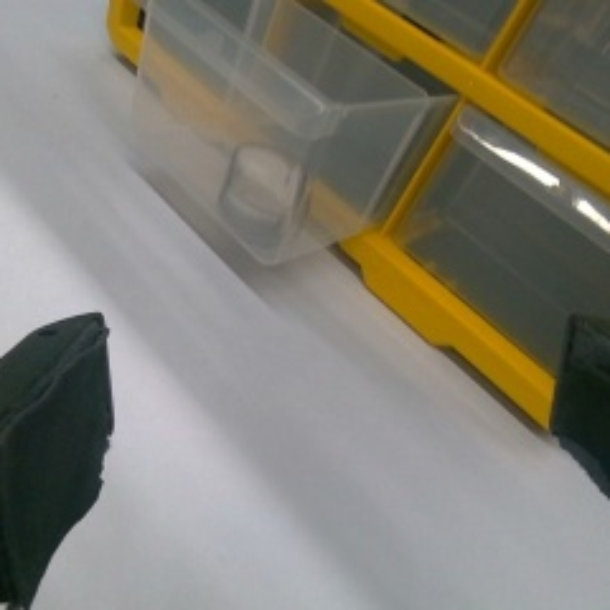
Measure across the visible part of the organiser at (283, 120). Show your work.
Actual size ≈ 13.9 cm
Edge pixels: (142, 47), (393, 201)
Size in the image = √((393 − 142)² + (201 − 47)²) = 294 px
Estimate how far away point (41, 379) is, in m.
0.074
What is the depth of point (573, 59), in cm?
22.2
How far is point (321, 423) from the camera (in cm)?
22.2
